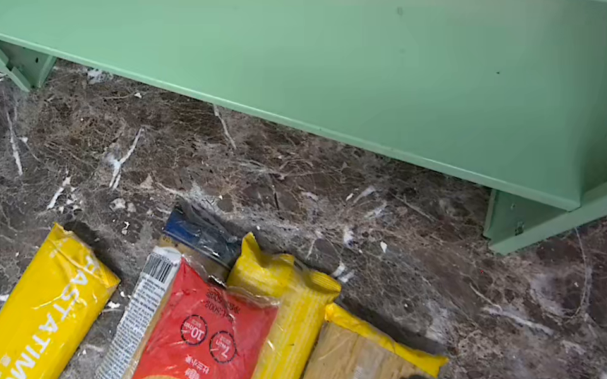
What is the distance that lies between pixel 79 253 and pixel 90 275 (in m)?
0.022

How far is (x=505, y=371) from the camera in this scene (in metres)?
0.399

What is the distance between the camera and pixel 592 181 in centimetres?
31.1

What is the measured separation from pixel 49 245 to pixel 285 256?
8.78 inches

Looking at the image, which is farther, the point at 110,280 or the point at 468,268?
the point at 468,268

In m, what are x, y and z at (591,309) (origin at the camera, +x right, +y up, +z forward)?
(0.211, -0.084, 0.420)

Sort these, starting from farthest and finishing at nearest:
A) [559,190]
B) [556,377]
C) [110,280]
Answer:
[556,377] → [110,280] → [559,190]

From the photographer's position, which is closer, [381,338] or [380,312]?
[381,338]

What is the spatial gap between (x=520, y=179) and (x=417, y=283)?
0.136 m

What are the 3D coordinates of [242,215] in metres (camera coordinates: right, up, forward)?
(-0.062, -0.024, 0.418)

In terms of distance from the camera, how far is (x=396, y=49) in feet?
1.094

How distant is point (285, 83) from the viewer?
0.320 meters

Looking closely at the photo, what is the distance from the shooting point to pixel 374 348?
36.8 cm

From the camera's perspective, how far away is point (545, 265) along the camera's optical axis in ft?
1.402

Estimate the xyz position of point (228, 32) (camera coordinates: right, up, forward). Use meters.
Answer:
(-0.060, 0.117, 0.331)

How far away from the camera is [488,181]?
0.311 m

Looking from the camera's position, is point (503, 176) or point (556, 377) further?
point (556, 377)

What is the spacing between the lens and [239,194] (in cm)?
42.3

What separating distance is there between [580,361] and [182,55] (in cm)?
37.3

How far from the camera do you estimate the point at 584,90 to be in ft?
1.085

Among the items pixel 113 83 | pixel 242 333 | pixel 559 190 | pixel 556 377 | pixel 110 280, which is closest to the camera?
pixel 559 190

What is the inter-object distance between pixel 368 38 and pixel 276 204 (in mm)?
165

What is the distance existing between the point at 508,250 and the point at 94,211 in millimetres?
364
